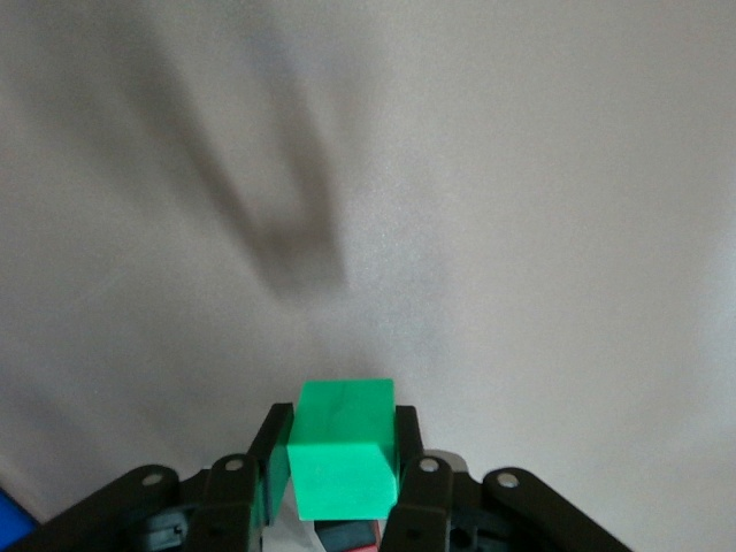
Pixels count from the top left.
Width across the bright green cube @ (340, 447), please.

About 0.032 m

